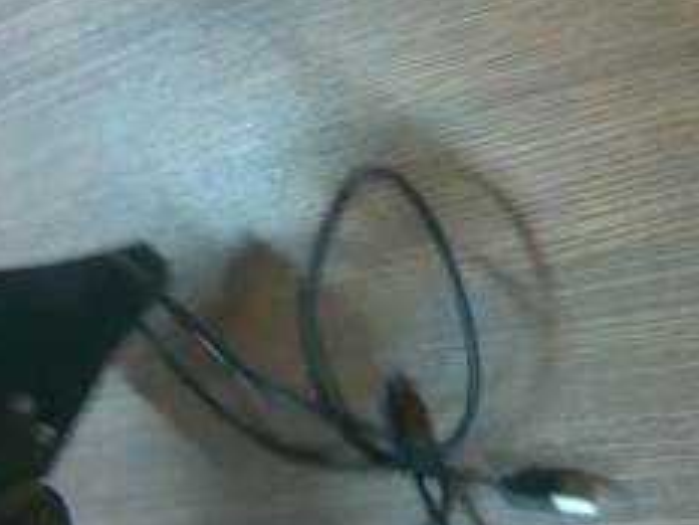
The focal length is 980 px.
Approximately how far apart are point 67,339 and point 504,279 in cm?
13.4

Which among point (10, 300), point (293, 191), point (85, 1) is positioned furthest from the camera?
point (85, 1)

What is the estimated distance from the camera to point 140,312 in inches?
13.50

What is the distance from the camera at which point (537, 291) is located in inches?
12.03

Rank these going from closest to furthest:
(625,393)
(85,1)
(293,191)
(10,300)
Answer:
(625,393) → (10,300) → (293,191) → (85,1)

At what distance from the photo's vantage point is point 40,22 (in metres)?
0.403

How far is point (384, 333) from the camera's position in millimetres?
336

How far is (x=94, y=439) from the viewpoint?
0.409m

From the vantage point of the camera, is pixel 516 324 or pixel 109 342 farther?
pixel 109 342

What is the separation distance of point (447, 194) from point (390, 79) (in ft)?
0.142

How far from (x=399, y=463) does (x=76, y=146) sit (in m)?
0.175

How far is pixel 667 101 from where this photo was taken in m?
0.277

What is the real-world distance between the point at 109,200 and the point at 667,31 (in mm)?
221

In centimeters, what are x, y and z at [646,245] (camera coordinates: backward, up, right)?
(-28.5, 0.5, 9.0)

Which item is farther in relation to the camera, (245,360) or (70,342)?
(245,360)

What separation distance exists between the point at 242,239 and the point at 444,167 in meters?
0.084

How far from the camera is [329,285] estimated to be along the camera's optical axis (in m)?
0.346

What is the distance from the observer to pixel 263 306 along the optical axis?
0.361m

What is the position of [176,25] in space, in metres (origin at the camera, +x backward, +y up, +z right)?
(-0.370, 0.087, -0.061)

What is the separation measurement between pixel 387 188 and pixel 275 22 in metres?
0.072

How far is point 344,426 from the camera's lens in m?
0.348

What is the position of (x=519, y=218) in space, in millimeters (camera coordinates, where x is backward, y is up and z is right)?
(-306, 14, 54)

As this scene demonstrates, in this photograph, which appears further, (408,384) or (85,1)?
(85,1)
